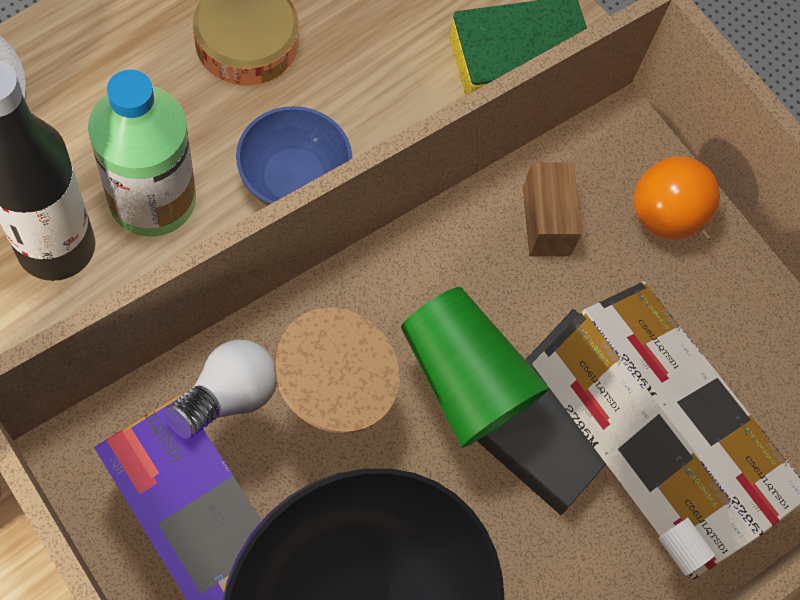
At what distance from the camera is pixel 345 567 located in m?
0.782

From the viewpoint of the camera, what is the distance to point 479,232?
985 mm

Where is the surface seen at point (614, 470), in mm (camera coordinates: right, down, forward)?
(152, 121, 883)

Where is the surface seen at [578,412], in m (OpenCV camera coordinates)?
(0.128, 0.081, 0.892)

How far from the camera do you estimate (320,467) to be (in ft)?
2.954

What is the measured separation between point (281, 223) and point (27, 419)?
22.6cm

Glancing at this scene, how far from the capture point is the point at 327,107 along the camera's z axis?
1.020 metres

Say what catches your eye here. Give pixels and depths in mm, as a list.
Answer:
- box [182, 501]: 790 mm

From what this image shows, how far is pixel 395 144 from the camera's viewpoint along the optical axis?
87.4 cm

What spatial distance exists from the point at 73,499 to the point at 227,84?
359 millimetres

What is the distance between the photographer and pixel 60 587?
85.5 centimetres

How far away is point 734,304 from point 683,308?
1.65 inches

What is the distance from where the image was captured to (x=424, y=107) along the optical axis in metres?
1.028

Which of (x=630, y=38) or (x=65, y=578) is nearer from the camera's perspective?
(x=65, y=578)

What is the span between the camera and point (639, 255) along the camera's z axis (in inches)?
38.95

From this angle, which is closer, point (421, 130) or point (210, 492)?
point (210, 492)

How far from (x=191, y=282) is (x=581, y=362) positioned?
277mm

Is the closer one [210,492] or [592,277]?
[210,492]
